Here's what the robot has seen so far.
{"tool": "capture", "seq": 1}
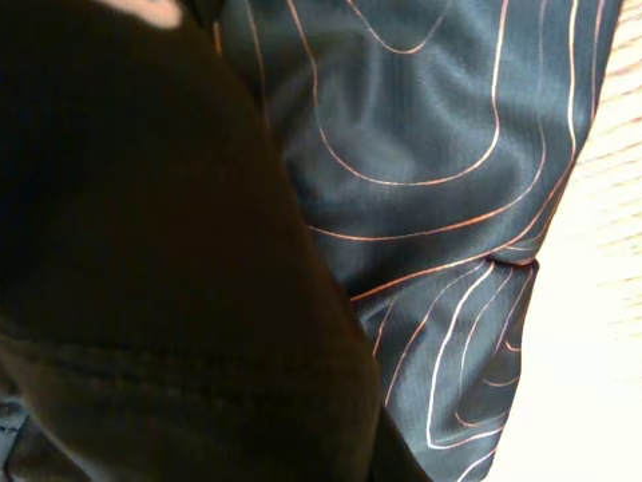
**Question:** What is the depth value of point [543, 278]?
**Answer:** It's roughly 6.9 inches from the lens.

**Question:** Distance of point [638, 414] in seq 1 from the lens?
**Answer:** I'd say 8.4 inches.

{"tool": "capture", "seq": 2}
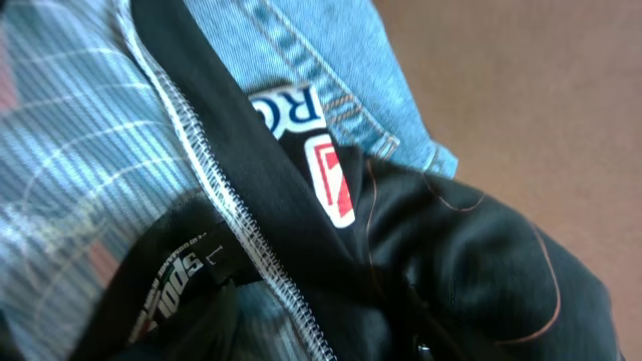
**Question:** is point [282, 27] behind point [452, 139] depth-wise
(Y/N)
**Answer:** N

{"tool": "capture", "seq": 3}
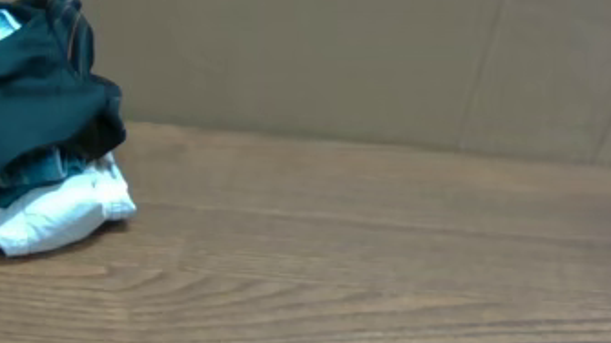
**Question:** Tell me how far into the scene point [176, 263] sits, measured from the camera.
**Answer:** 15.8 inches or so.

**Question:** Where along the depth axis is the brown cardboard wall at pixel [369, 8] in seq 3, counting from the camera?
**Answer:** I'd estimate 22.8 inches.

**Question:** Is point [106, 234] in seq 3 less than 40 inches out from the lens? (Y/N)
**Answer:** Y

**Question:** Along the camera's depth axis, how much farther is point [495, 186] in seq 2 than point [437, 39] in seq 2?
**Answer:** Something like 1.6 inches.

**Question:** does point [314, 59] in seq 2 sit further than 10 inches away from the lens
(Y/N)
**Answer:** N

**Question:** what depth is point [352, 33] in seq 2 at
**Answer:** It's roughly 5.0 inches from the lens.

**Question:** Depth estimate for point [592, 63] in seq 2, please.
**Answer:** About 6.0 inches.

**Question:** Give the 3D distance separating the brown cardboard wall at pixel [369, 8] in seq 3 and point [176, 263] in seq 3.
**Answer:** My estimate is 12.4 inches.

